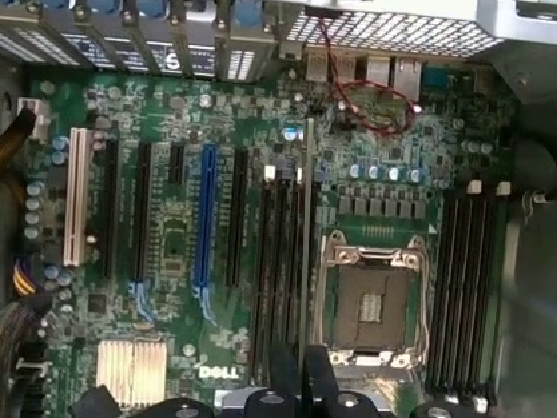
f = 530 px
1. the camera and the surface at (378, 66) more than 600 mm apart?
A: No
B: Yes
A: No
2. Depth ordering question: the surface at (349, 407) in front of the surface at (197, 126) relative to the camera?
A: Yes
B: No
A: Yes
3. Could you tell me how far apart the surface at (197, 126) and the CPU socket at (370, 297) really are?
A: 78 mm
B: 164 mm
B: 164 mm
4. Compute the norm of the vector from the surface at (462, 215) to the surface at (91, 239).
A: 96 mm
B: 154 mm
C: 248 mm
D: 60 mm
C: 248 mm
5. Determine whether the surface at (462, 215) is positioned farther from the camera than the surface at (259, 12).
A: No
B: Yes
B: Yes
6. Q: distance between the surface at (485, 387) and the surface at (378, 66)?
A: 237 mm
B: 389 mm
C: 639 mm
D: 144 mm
A: 237 mm
